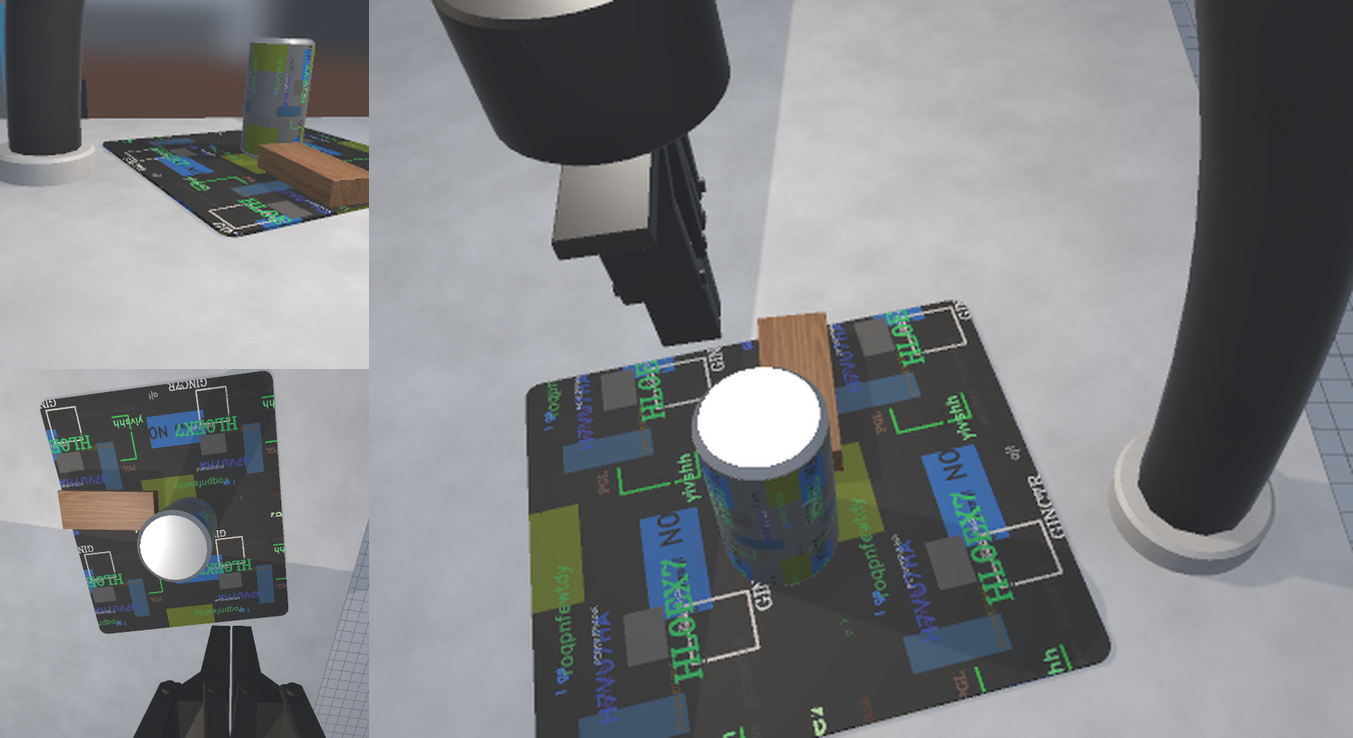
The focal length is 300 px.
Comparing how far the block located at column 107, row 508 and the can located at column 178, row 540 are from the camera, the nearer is the can.
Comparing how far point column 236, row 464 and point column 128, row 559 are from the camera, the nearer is point column 236, row 464.
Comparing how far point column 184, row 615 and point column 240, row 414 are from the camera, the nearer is point column 240, row 414.
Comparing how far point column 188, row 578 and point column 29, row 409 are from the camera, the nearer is point column 188, row 578.
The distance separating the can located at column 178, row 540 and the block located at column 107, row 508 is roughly 141 mm.
